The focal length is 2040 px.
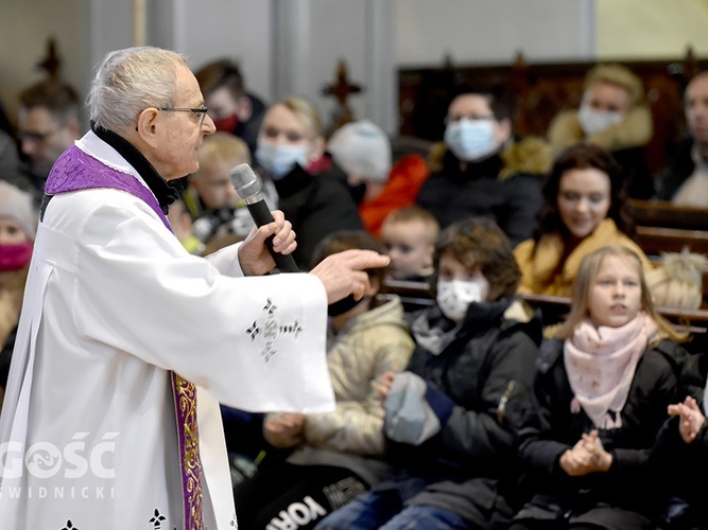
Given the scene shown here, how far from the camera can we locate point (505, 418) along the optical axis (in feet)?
23.3

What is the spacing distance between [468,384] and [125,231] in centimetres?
275

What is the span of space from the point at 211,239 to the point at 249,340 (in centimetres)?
515

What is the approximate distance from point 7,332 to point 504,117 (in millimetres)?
2791

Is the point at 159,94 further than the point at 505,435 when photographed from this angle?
No

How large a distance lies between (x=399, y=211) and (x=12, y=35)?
7.67 metres

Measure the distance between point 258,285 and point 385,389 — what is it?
99.4 inches

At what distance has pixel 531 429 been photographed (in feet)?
22.9

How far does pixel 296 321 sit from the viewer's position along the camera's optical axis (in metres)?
4.84

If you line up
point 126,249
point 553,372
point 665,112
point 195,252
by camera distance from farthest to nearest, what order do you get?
1. point 665,112
2. point 195,252
3. point 553,372
4. point 126,249

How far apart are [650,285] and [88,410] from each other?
10.9 feet

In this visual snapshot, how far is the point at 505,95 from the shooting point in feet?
44.4

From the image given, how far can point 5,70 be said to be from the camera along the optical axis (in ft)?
53.8

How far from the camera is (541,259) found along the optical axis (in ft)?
27.5

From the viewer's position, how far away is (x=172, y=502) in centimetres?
510

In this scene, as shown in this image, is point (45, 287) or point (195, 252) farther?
point (195, 252)

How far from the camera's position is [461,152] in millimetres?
10237

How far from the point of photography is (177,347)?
15.5 ft

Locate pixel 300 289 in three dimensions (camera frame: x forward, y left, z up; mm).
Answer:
(4822, 125, -59)

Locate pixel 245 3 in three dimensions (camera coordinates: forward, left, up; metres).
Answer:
(14.32, 0.76, 1.83)

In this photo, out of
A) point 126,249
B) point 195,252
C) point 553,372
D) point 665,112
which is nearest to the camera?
point 126,249

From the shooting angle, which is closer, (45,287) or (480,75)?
(45,287)

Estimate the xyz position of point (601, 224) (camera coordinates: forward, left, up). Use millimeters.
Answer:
(8197, -992, 164)
